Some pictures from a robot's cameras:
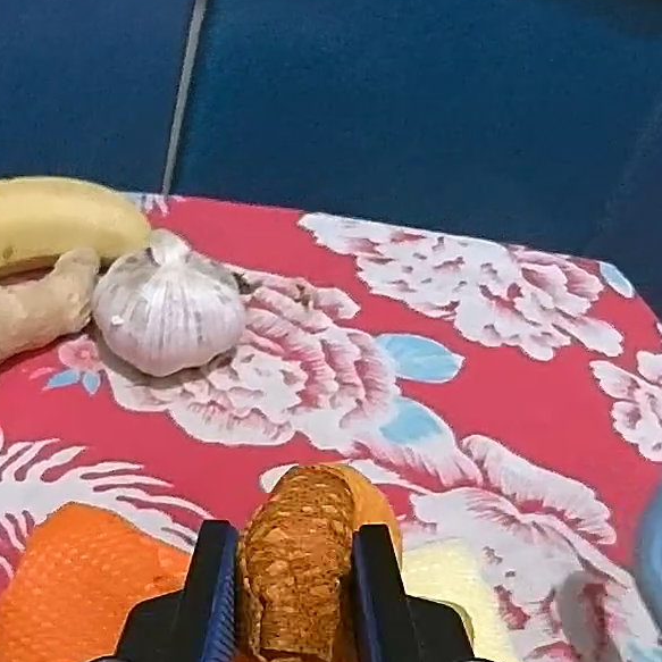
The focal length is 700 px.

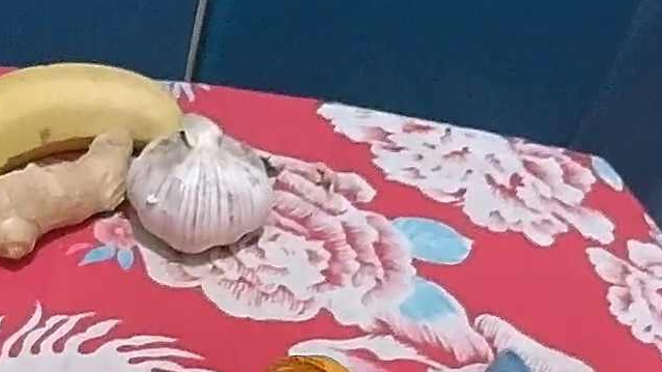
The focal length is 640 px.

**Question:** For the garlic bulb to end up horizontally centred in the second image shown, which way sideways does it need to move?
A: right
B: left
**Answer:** A

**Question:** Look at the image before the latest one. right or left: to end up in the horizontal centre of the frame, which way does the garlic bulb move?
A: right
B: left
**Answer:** A

